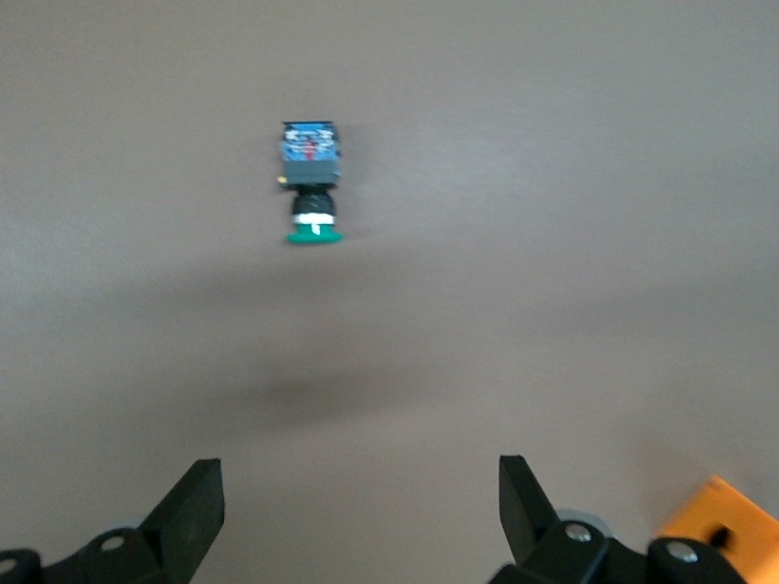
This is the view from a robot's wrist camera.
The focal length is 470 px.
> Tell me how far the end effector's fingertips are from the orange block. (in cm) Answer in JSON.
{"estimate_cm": 32.7}
